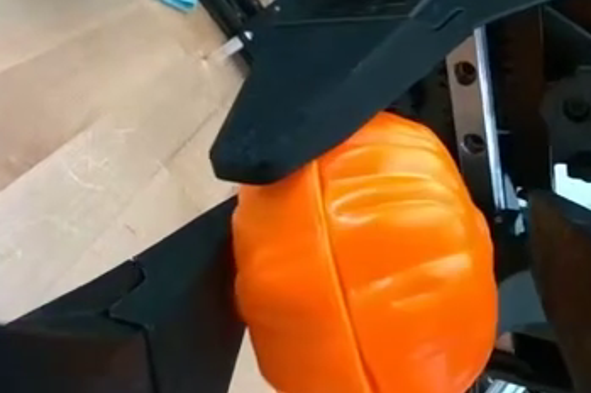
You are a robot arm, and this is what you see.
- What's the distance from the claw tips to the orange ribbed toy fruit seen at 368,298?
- My estimate: 0.031 m.
